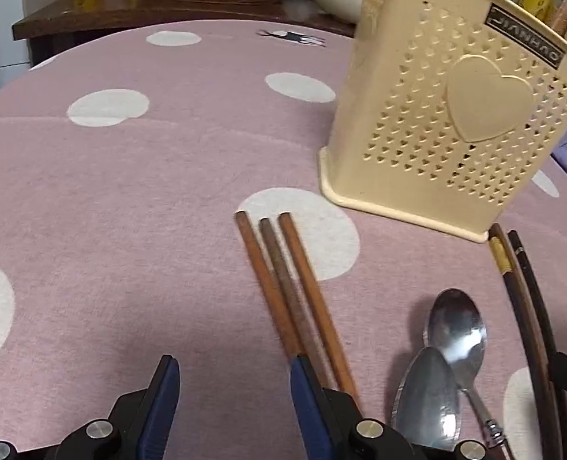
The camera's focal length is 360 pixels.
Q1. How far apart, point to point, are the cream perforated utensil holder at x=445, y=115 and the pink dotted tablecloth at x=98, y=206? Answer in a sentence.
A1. Between the cream perforated utensil holder at x=445, y=115 and the pink dotted tablecloth at x=98, y=206, the distance is 196 mm.

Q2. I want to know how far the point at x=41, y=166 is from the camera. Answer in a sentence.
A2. The point at x=41, y=166 sits 193 mm from the camera.

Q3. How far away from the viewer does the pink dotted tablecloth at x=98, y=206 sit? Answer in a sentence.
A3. From the lens, the pink dotted tablecloth at x=98, y=206 is about 180 mm away.

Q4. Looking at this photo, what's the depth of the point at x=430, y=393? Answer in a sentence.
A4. From the lens, the point at x=430, y=393 is about 125 mm away.

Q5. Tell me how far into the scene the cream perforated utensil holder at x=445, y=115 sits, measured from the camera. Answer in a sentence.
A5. Measured from the camera, the cream perforated utensil holder at x=445, y=115 is 169 mm away.

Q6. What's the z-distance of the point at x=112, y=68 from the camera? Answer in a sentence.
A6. Looking through the camera, the point at x=112, y=68 is about 309 mm away.

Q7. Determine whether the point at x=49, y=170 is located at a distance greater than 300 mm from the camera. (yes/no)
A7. No

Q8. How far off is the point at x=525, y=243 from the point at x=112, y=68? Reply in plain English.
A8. Straight-line distance, the point at x=112, y=68 to the point at x=525, y=243: 422 mm.

